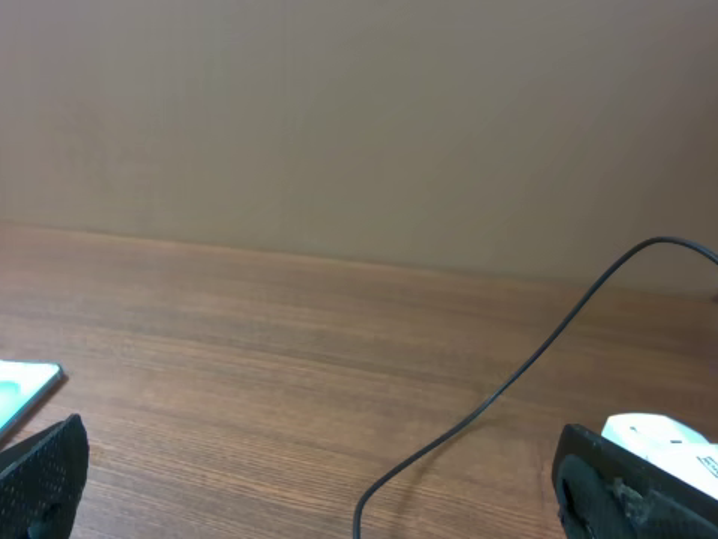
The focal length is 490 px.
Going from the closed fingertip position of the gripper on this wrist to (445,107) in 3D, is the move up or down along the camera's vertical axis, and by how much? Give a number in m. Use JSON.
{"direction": "up", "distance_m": 0.217}

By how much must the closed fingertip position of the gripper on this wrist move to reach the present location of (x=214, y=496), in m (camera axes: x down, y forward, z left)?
(0.109, 0.205, 0.084)

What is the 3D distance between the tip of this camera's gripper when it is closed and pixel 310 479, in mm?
245

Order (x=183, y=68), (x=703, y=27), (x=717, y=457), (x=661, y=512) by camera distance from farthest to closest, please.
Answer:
(x=183, y=68) → (x=703, y=27) → (x=717, y=457) → (x=661, y=512)

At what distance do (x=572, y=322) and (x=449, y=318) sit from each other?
0.126 meters

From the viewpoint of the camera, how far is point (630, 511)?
0.250 feet

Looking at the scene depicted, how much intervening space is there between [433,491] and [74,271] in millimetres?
502

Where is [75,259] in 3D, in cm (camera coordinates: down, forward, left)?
(-1.3, 61.1, 37.4)

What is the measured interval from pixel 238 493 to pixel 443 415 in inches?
6.45

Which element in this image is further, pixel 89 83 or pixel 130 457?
pixel 89 83

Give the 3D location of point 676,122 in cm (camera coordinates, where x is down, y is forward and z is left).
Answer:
(-15.2, 52.4, -32.7)

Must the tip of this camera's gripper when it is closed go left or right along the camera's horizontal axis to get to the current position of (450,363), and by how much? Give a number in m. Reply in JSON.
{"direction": "right", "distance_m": 0.089}

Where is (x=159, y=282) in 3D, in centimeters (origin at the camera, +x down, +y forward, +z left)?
(1.5, 56.3, 23.9)

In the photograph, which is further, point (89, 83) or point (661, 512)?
point (89, 83)

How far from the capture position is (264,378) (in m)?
0.409

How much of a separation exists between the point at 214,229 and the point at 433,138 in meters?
0.319

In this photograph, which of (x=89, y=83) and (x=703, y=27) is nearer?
(x=703, y=27)

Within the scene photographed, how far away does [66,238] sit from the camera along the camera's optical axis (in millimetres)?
675

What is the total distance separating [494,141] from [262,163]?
283 millimetres

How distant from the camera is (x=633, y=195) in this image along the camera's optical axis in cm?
56.0

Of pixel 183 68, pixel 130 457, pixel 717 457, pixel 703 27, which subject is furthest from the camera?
pixel 183 68

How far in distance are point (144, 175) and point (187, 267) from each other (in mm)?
158

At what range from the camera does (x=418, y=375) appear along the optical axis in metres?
0.425

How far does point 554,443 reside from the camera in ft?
1.177

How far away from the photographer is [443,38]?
1.719 feet

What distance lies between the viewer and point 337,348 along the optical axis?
0.457 m

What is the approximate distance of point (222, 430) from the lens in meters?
0.351
